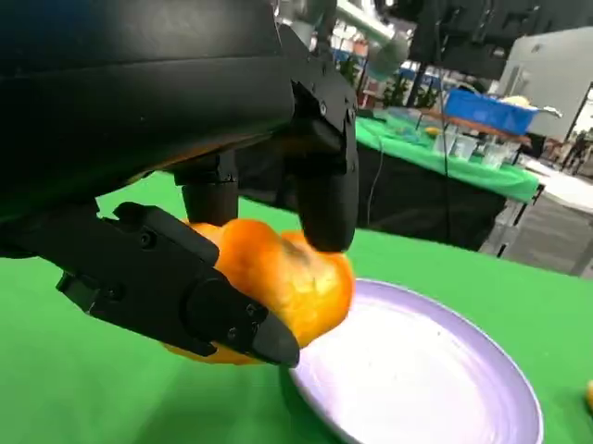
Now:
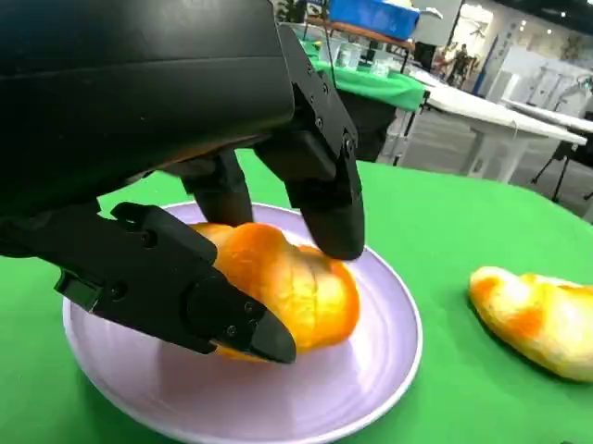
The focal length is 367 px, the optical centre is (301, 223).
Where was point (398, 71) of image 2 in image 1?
[511, 163]
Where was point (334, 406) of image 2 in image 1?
out of view
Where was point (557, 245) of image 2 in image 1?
out of view
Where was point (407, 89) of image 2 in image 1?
[520, 181]
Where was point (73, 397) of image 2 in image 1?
[283, 411]
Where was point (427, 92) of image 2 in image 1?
[541, 186]
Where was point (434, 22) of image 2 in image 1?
[552, 120]
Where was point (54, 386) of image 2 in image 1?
[270, 401]
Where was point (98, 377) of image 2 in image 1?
[312, 400]
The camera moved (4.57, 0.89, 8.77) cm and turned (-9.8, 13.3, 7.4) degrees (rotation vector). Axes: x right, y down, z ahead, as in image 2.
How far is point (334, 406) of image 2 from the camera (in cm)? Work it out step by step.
Match in image 1: out of view, so can't triangulate
Depth by eye ≈ 17.7 cm
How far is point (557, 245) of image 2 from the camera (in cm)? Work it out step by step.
Match in image 1: out of view, so can't triangulate
Depth by eye ≈ 43.4 cm
